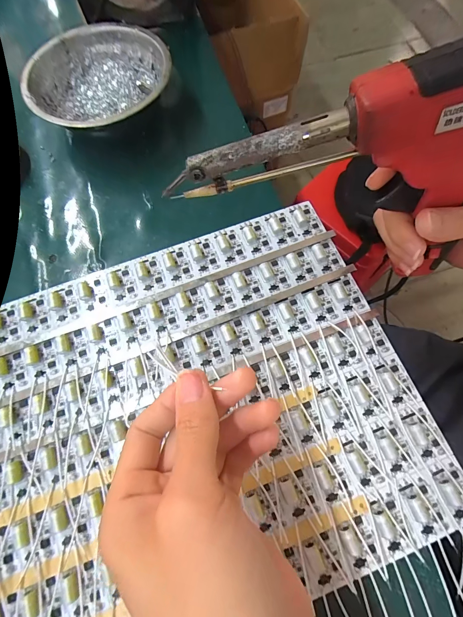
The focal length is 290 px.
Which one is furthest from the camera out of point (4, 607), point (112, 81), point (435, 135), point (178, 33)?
point (178, 33)

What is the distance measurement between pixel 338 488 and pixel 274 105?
1054mm

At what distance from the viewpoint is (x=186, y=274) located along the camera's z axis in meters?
0.226

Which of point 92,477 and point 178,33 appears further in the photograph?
point 178,33

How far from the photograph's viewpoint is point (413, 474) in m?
0.180

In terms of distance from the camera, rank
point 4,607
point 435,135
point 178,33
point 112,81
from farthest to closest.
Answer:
point 178,33 → point 112,81 → point 4,607 → point 435,135

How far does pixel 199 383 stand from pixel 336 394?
0.108 m

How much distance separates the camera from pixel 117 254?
0.235m

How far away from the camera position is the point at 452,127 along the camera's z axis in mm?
131

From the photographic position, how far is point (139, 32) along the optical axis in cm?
27.1

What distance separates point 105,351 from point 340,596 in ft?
0.677

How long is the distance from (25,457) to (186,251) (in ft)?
0.591

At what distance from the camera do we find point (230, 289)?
0.221 m

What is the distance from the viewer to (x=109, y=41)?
0.283 m

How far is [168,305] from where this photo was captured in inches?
8.58

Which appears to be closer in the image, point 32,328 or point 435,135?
point 435,135

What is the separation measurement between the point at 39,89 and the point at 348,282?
1.061ft

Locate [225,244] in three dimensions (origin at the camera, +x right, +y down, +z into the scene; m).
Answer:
(-0.005, -0.050, 0.225)

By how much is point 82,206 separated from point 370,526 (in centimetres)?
31.7

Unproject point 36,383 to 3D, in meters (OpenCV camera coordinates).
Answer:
(-0.137, 0.053, 0.201)

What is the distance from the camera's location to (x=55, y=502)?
0.579 ft

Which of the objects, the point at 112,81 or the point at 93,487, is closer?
the point at 93,487

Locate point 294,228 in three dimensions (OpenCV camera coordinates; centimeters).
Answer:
(5.3, -6.6, 23.8)
